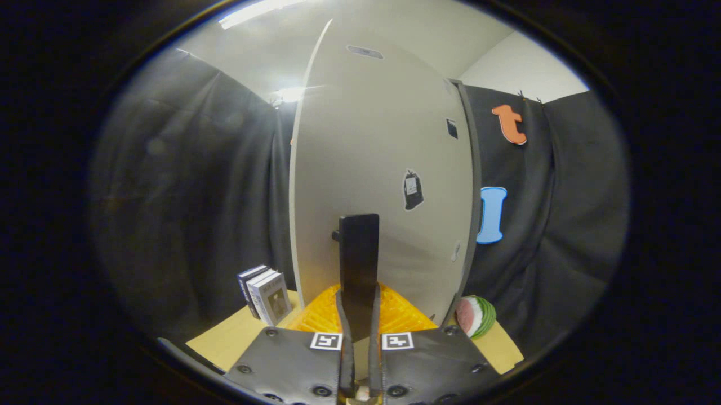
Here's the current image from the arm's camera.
**Question:** Quick sanity check: pixel [288, 112] more than 1900 millimetres out from the camera? Reply YES or NO.
**Answer:** NO.

**Question:** Give me the range from the camera to pixel [510, 202]. A rough figure will do. Use a full sentence.
**Answer:** From where the picture was taken, pixel [510, 202] is about 695 millimetres away.

**Question:** For pixel [293, 109] and pixel [464, 316], which is farther from the camera? Use a full sentence.
**Answer:** For pixel [293, 109] versus pixel [464, 316], the deeper object is pixel [293, 109].

**Question:** Depth-wise, which is further back, pixel [502, 271] or pixel [268, 319]? Use a full sentence.
**Answer:** As for pixel [502, 271] and pixel [268, 319], the farther away is pixel [502, 271].

